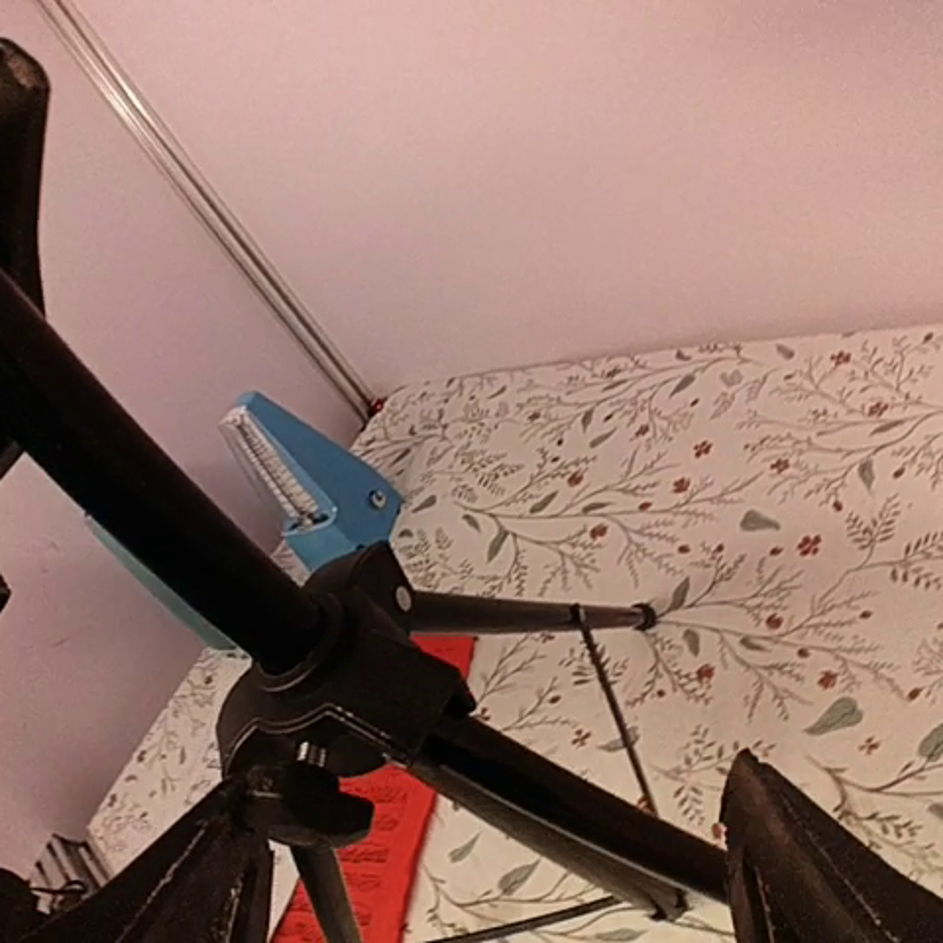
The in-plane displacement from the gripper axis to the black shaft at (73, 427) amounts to 7.1 centimeters left and 5.2 centimeters up.
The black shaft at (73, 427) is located 9.2 centimeters from the end effector's fingertips.
